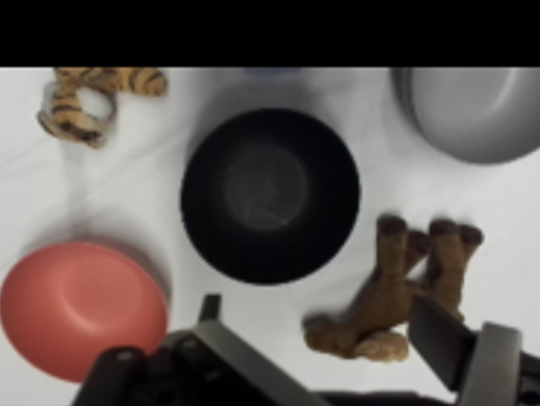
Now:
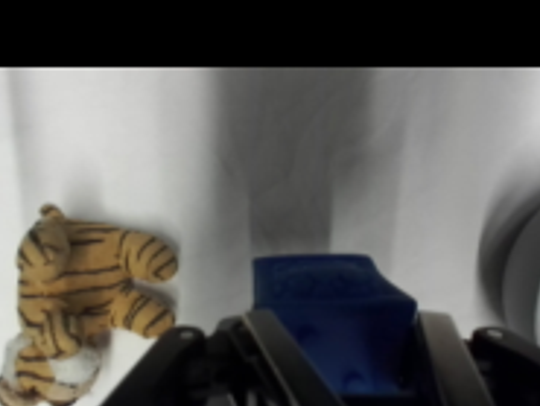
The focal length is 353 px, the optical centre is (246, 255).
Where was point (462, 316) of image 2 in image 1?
[375, 104]
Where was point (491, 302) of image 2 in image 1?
[396, 94]
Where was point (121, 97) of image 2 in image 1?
out of view
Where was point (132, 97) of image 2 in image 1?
out of view
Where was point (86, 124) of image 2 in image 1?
out of view
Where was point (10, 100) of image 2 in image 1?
out of view
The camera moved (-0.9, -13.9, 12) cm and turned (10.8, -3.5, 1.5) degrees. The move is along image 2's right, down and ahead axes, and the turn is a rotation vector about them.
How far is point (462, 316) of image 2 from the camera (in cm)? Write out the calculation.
Match in image 1: (375, 104)
Lens distortion: small
Without the rotation = (375, 104) rotated by (-10.8, 3.5, -1.5) degrees = (388, 172)
Disparity in y = 172 - 316 = -144 px
Pixels from centre = 172 - 255 = -83 px
Depth = (focal length × move down - pixels from centre × move ahead) / disparity = (353 × (-13.9) - (-83) × 12) / (-144) = (-4906.7 - (-996)) / (-144) = -3910.7 / (-144) = 27.2 cm
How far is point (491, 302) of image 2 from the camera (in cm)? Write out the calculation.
Match in image 1: (396, 94)
Lens distortion: small
Without the rotation = (396, 94) rotated by (-10.8, 3.5, -1.5) degrees = (408, 162)
Disparity in y = 162 - 302 = -140 px
Pixels from centre = 162 - 255 = -93 px
Depth = (focal length × move down - pixels from centre × move ahead) / disparity = (353 × (-13.9) - (-93) × 12) / (-140) = (-4906.7 - (-1116)) / (-140) = -3790.7 / (-140) = 27.1 cm
